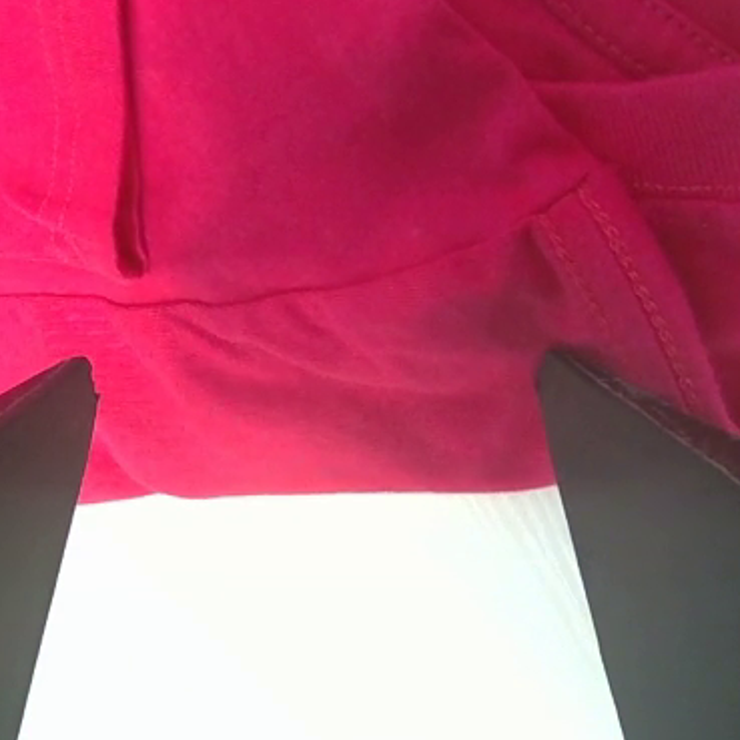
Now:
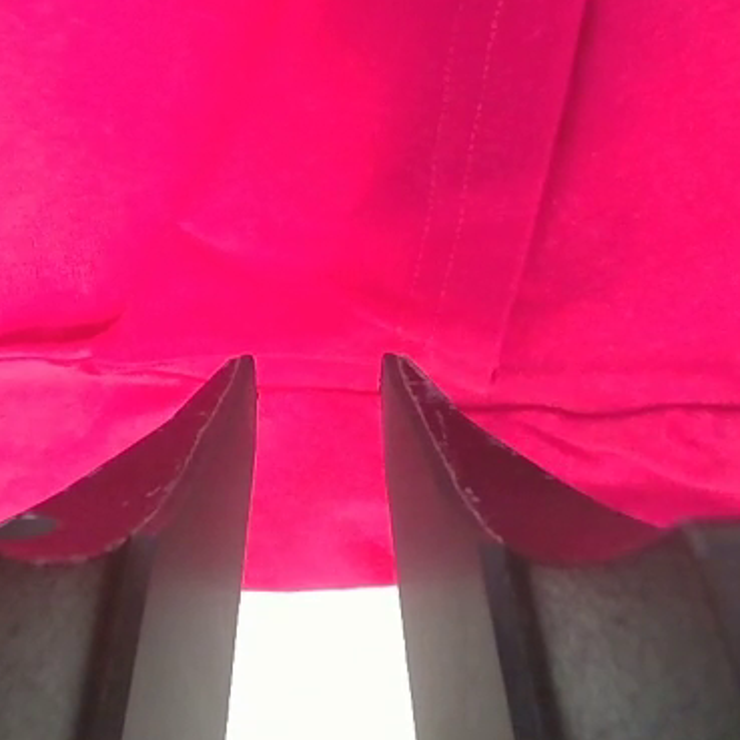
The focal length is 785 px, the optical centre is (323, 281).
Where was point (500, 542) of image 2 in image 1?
on the gripper
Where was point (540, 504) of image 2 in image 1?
on the gripper
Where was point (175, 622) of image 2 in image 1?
on the gripper
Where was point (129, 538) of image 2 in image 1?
on the gripper
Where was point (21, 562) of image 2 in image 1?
on the gripper
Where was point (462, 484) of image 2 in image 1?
on the gripper
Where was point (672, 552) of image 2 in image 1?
on the gripper
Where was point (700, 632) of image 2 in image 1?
on the gripper
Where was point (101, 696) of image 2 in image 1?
on the gripper
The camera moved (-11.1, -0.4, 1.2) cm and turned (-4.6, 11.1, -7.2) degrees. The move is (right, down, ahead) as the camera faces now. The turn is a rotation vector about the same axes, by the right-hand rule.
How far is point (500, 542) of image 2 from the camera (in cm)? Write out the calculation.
Match in image 1: it moves with the camera, so can't triangulate
Depth by eye ≈ 6.3 cm
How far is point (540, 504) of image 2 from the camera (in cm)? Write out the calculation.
Match in image 1: it moves with the camera, so can't triangulate
Depth by eye ≈ 7.8 cm
